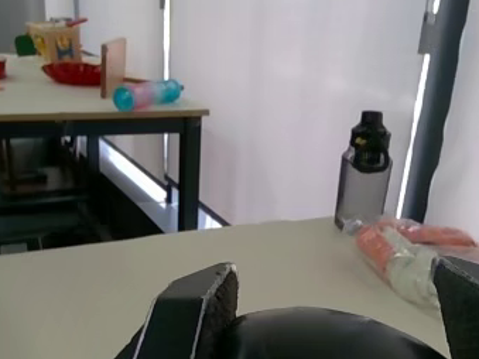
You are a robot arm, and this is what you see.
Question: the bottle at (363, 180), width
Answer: roughly 8.3 centimeters

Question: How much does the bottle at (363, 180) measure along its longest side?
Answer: I'd say 18.3 centimeters.

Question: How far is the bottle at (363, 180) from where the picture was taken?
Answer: About 93.9 centimeters.

